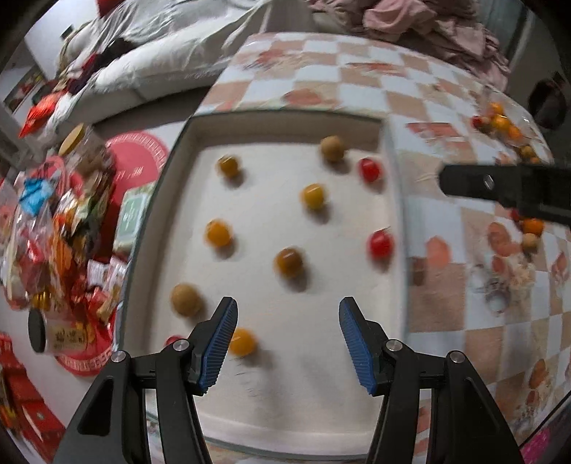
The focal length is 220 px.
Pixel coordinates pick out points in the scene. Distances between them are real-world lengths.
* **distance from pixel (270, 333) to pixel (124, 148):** 73.1 cm
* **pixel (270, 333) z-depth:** 15.4 cm
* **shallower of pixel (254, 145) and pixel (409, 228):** pixel (409, 228)
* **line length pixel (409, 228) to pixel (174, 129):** 128.5 cm
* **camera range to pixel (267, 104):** 25.7 cm
